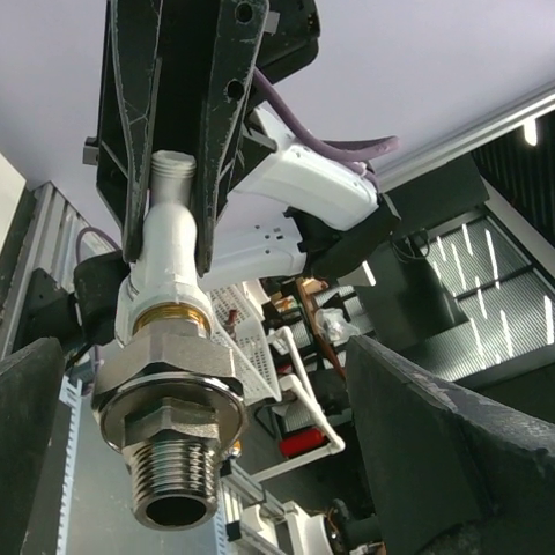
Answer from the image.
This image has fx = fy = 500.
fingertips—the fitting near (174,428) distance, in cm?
4.0 cm
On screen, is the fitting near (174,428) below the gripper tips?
yes
